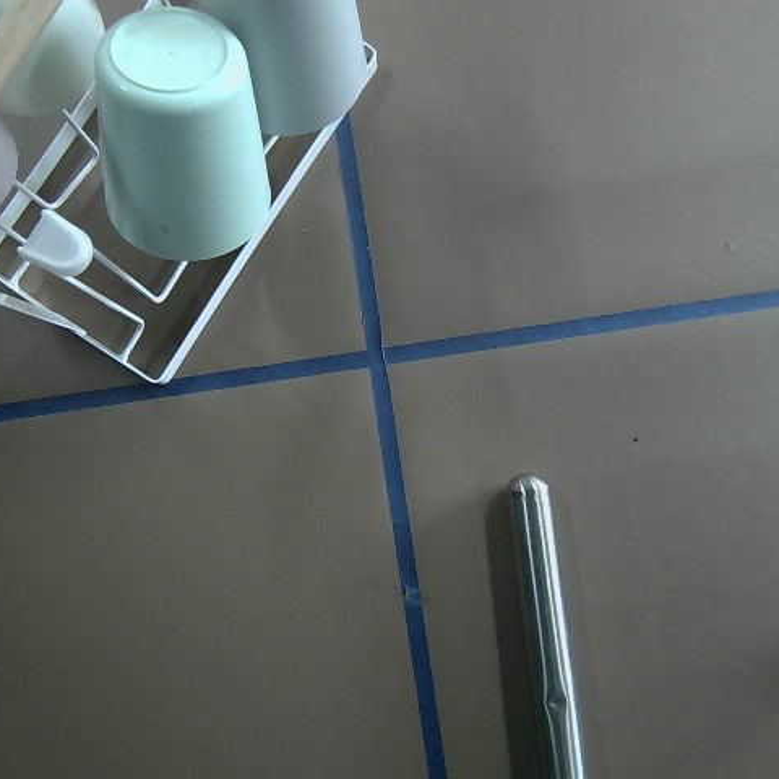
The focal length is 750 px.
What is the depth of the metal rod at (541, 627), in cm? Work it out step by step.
True size ≈ 2.2 cm
Edge pixels: (524, 630), (566, 624)
Apparent size = √((566 - 524)² + (630 - 624)²) = 42 px
Depth = focal length × true size / apparent size = 750 × 2.2 / 42 = 39.3 cm
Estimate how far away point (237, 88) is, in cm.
29.2
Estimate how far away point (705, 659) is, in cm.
41.1
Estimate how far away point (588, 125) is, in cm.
43.3
